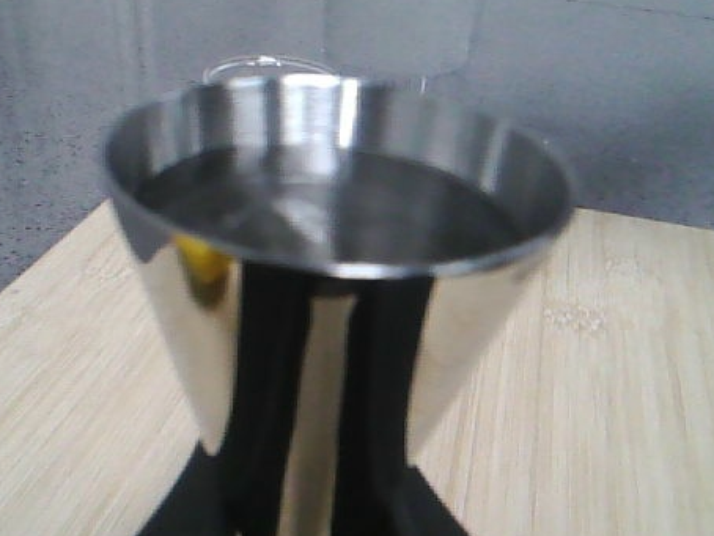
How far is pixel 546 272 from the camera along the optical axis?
300 millimetres

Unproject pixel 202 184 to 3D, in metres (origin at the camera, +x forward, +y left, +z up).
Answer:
(0.096, 0.019, 0.010)

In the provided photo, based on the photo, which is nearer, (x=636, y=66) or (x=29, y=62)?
(x=29, y=62)

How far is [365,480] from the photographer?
8.1cm

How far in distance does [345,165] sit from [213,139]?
0.017 metres

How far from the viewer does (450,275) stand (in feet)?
0.219

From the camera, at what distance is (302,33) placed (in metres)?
0.599

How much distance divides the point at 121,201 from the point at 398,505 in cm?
4.5

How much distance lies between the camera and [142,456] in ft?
0.677

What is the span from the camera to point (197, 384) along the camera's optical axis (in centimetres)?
7.8

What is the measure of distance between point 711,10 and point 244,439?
79.1cm

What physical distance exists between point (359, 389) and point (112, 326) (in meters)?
0.198

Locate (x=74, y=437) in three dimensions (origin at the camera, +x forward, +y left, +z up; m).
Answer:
(0.209, 0.078, -0.047)

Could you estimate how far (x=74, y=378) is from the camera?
229mm

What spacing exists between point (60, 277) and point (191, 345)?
0.215 meters

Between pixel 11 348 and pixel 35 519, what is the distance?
6.9 centimetres

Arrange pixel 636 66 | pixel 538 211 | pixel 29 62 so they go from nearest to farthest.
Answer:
pixel 538 211
pixel 29 62
pixel 636 66

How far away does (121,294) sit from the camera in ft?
0.869

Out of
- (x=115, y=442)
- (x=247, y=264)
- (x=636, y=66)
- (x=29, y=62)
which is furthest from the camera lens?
(x=636, y=66)

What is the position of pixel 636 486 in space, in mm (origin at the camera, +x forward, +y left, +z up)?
(214, -74, -58)

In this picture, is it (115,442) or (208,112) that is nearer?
(208,112)

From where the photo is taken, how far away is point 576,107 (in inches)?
19.90

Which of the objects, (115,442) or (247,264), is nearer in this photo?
(247,264)
